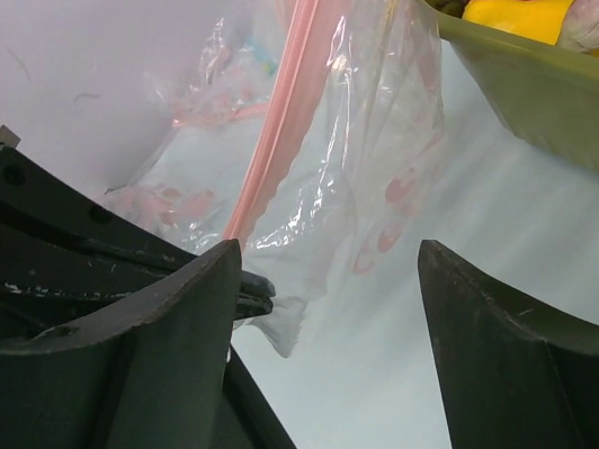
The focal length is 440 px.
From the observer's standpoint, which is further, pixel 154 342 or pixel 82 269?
pixel 82 269

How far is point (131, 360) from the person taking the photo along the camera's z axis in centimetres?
6.9

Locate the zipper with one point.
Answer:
(285, 127)

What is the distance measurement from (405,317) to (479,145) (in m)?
0.166

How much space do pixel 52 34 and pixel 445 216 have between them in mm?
574

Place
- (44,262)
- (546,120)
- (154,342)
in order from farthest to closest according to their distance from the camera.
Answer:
(546,120)
(44,262)
(154,342)

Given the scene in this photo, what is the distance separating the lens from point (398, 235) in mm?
396

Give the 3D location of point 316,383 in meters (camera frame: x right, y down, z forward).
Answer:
(0.017, 0.142, 0.404)

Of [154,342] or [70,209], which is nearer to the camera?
[154,342]

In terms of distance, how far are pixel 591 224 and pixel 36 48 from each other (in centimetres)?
68.4

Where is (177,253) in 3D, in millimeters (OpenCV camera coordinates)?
(-52, 11, 195)

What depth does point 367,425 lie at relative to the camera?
0.358 m

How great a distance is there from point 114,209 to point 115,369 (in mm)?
493

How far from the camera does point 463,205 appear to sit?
0.367 m

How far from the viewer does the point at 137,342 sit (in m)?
0.071

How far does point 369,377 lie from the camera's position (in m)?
0.373

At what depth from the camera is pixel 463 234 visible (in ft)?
1.166

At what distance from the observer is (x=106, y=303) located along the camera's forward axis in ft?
0.552
